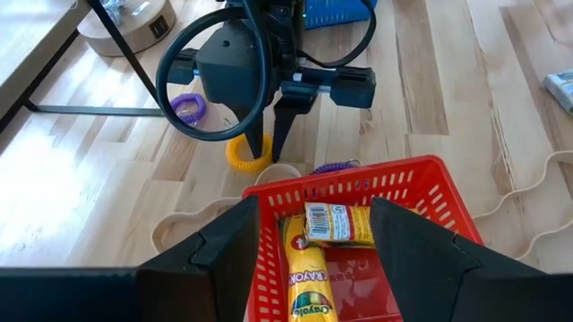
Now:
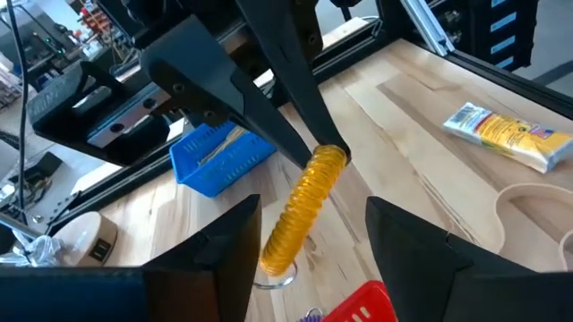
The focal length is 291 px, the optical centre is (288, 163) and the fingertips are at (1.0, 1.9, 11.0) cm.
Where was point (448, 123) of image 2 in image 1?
[552, 76]
